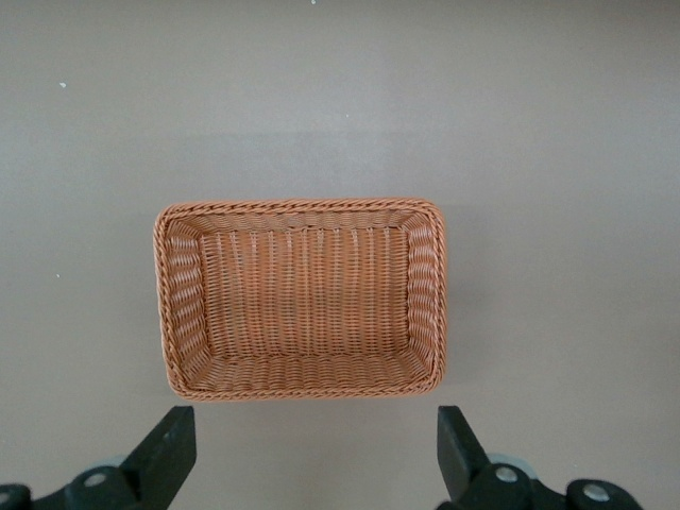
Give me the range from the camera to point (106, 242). 53.6 centimetres
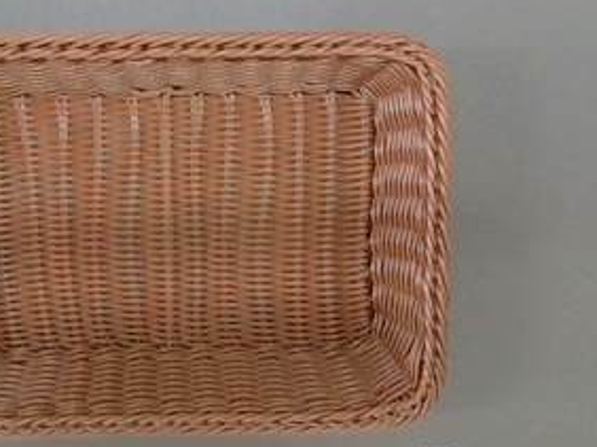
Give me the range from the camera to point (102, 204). 53.2 centimetres
